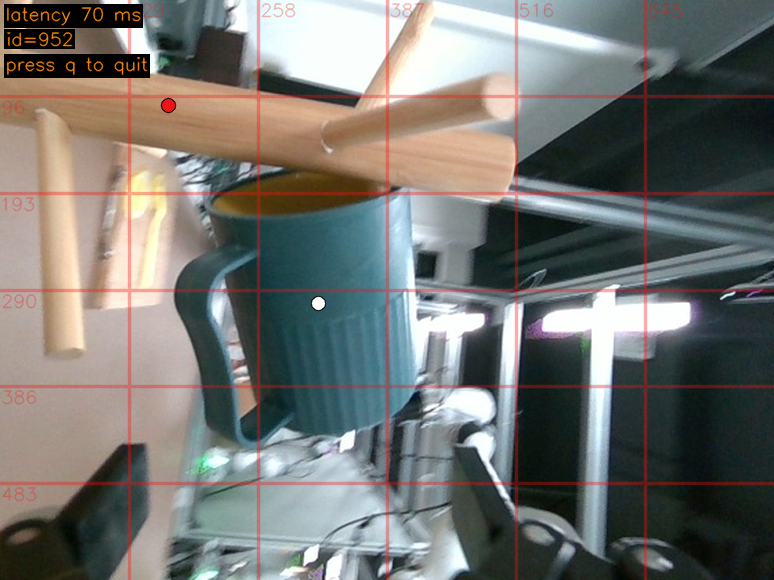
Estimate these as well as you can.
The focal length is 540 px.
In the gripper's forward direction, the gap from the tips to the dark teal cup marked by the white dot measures 17 mm.
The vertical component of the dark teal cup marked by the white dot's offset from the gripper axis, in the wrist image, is 45 mm up.
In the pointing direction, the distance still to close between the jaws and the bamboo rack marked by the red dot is 16 mm.
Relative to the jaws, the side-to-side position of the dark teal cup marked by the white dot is 5 mm to the right.
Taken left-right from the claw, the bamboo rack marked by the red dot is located 43 mm to the left.
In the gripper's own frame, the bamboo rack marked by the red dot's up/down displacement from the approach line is 109 mm up.
